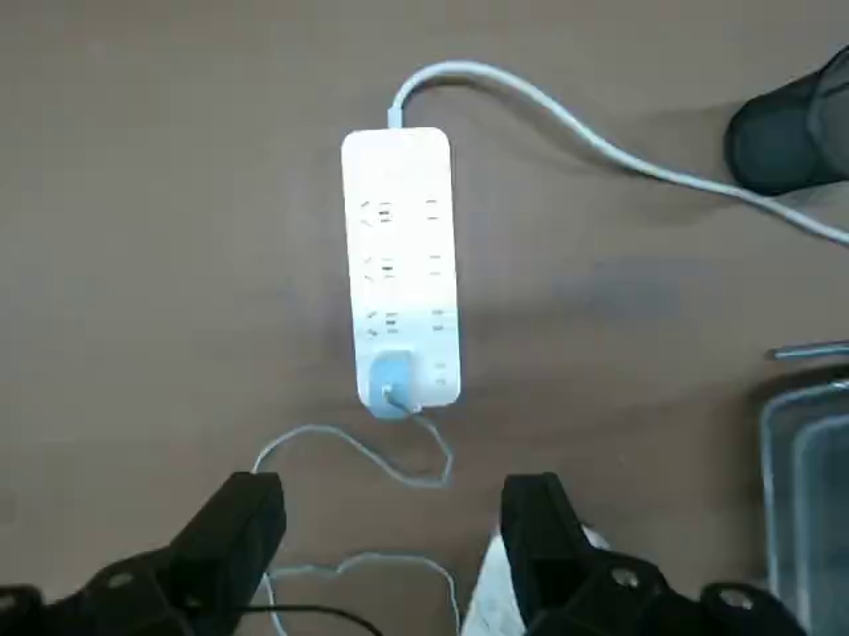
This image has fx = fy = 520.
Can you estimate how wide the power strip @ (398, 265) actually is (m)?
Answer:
0.079 m.
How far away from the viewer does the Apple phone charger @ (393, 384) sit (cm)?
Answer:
37.5 cm.
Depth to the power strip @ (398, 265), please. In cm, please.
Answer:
38.2 cm.
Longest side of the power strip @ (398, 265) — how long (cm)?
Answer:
21.2 cm.
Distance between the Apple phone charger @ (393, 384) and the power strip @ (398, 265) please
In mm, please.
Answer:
88 mm.
